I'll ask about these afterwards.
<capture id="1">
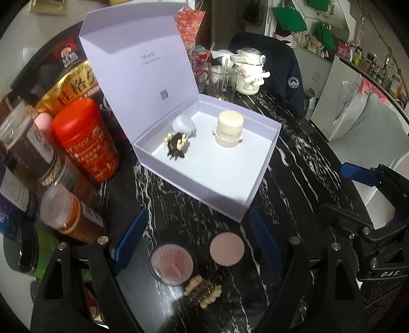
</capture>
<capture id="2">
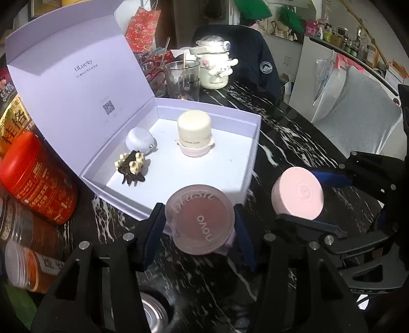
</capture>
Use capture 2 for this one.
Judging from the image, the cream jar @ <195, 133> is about 7.9 cm long.
